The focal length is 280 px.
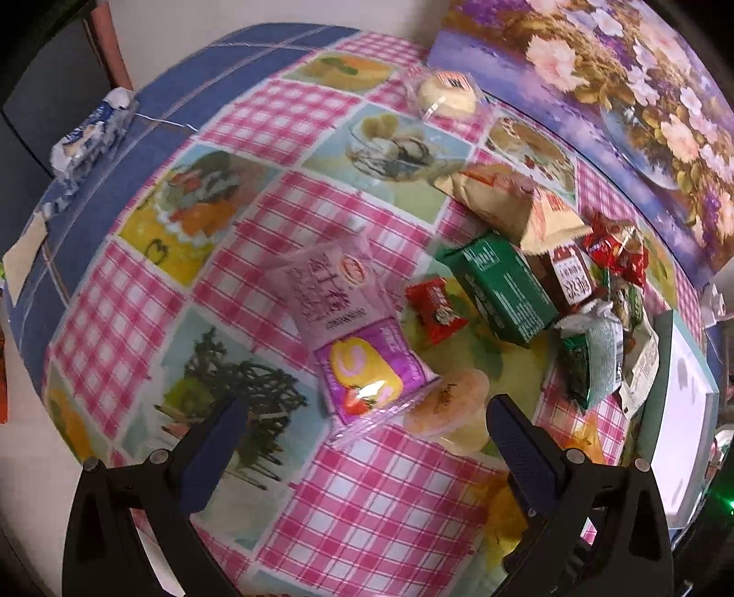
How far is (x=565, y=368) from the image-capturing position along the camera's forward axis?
17.1cm

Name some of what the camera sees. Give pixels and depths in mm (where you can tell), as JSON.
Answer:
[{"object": "blue-white packet", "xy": [92, 133]}, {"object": "flower-print board", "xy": [620, 92]}, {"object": "pink-purple cake-roll packet", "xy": [353, 331], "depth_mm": 130}, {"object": "pale jelly cup", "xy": [447, 409], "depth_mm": 129}]

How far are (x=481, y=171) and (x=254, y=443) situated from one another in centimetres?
23.0

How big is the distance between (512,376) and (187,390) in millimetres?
211

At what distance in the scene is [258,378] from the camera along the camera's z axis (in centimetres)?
15.4

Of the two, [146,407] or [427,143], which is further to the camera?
[427,143]

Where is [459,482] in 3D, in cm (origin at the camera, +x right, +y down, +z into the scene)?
(5.8, 10.4, 14.6)

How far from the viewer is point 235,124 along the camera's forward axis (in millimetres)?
211

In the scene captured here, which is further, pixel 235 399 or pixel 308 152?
pixel 308 152

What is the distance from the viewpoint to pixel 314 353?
0.132 m

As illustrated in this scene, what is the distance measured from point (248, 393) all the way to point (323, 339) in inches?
2.52

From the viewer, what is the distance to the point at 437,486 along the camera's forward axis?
14.4 centimetres

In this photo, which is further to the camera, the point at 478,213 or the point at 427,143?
the point at 427,143

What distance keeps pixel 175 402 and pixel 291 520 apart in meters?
0.102

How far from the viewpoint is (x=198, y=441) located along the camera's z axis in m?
0.069

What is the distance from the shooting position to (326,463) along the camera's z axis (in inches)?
5.68

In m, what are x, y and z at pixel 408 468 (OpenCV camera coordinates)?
(0.025, 0.090, 0.147)

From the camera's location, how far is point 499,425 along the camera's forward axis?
0.298 ft
